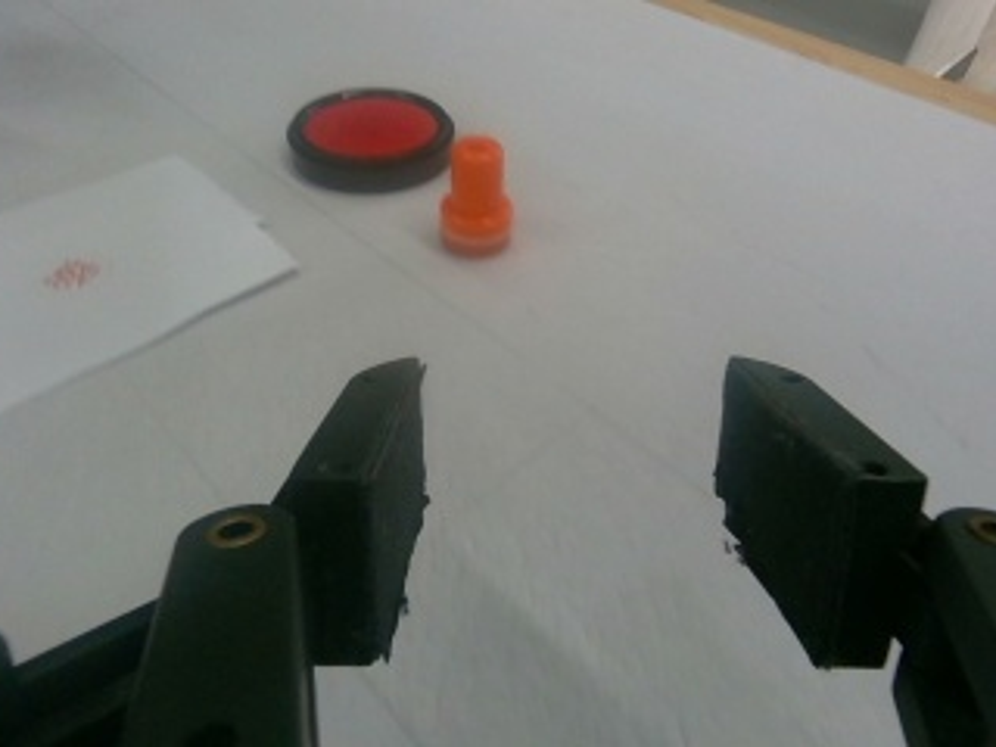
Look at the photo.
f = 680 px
**How far should the jaws open to grab the small orange nozzle? Answer in centimeters.**
The width of the small orange nozzle is 1.8 centimetres.

**Before I go further, how long is the small orange nozzle? Answer in centimeters.**
The true length of the small orange nozzle, not its pixel size, is 3.9 centimetres.

